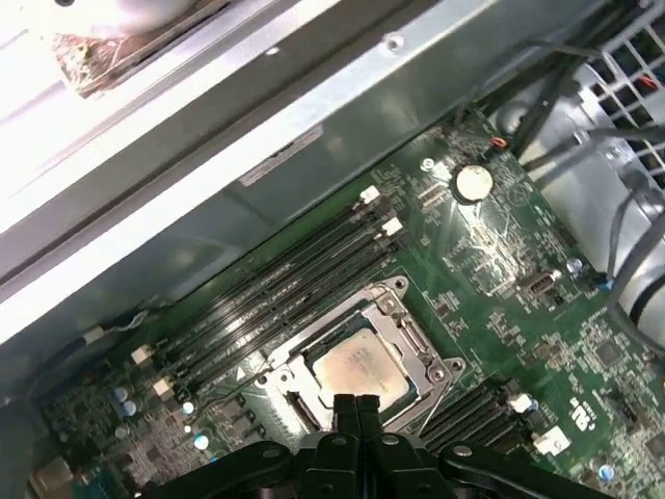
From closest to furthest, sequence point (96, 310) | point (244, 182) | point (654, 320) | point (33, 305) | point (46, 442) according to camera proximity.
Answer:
point (33, 305) → point (244, 182) → point (96, 310) → point (46, 442) → point (654, 320)

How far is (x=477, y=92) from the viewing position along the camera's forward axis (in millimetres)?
230

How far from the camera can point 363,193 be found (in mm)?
216

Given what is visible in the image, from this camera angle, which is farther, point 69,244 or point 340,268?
point 340,268

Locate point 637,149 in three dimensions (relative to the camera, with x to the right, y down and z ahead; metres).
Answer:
(0.178, -0.061, 0.236)

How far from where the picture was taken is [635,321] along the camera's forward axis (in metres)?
0.233

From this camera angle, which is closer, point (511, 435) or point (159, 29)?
point (511, 435)

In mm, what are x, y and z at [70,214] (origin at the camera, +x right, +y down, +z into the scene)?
(-53, -8, 84)

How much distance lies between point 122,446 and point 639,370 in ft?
0.967

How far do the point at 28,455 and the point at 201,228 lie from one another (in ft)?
0.459

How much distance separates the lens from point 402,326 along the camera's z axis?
22.5 cm

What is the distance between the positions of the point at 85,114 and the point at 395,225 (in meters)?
0.210

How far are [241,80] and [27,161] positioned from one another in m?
0.250

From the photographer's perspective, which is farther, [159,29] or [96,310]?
[159,29]

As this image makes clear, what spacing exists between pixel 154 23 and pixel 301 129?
0.224m

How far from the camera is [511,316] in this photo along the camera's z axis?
23.2cm

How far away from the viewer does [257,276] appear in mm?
231

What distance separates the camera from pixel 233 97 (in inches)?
3.33

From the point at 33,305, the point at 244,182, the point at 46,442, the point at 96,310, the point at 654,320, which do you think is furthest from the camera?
the point at 654,320

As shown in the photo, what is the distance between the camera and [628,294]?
0.799 ft

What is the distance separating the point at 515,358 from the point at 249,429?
0.505 ft

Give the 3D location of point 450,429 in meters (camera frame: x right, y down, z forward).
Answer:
(0.066, 0.097, 0.226)

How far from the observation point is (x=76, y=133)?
10.29 inches
